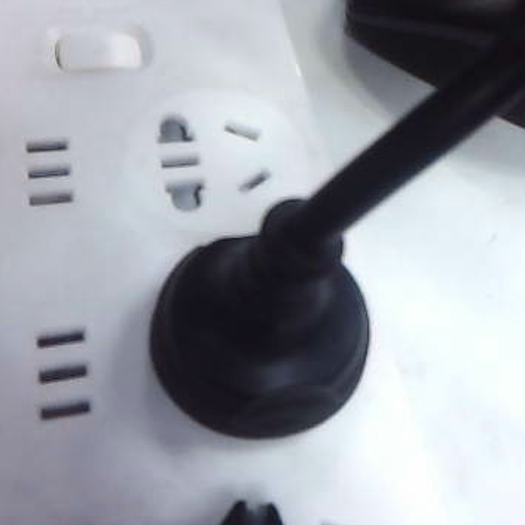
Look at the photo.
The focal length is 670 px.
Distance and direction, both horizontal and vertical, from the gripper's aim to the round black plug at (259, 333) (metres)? 0.000 meters to the right, 0.021 meters up
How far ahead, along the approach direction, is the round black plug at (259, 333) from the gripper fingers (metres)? 0.014 meters
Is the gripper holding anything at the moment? No, the dark tip at the bottom edge doesn't appear to be holding anything.
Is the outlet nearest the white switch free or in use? It is free, with its slots uncovered and nothing plugged into it.
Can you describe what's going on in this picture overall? A white power strip lies on a pale surface, with a rounded black plug and its thick cord sitting over it. The strip also has a white switch, an uncovered outlet and two groups of three dark slots. Part of another dark object shows in the top right corner.
